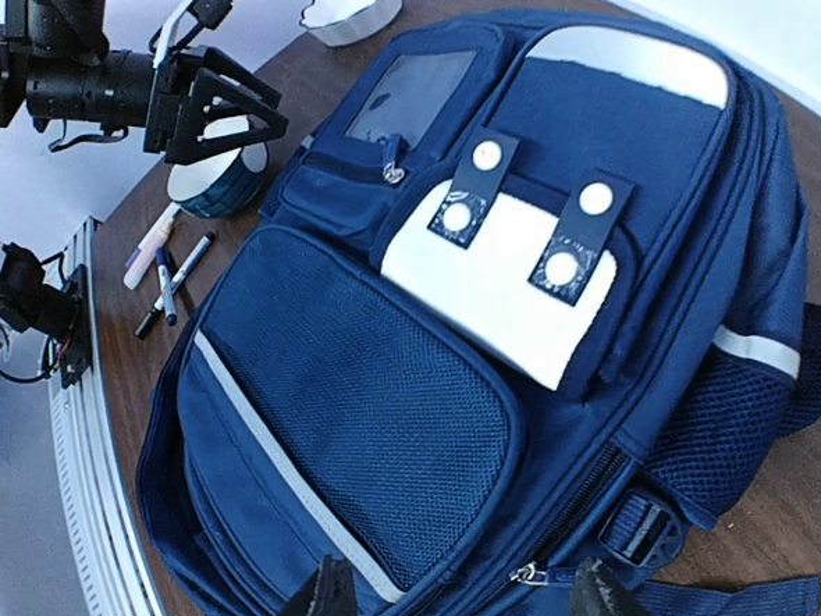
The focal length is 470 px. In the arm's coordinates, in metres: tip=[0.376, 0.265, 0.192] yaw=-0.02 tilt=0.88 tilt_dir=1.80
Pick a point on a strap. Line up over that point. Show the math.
Strap: at (690, 608)
Spot straight below the gripper: (531, 557)
Error right in the picture ≈ 0.078 m
Error up in the picture ≈ -0.042 m
Picture right, in the arm's axes = (cos(yaw), sin(yaw)) = (cos(-0.02), sin(-0.02)) = (1.000, -0.020)
Picture up, in the arm's axes = (-sin(yaw), cos(yaw)) = (0.020, 1.000)
Move = error right × picture right + error up × picture up = 0.078 × (1.000, -0.020) + (-0.042) × (0.020, 1.000) = (0.077, -0.044) m
New position = tip + move = (0.376, 0.265) + (0.077, -0.044) = (0.453, 0.221) m
Length of the move = √(0.077² + (-0.044)²) = 0.089 m
Lined up already (within 0.02 m)? 0.089 ≥ 0.02, so no
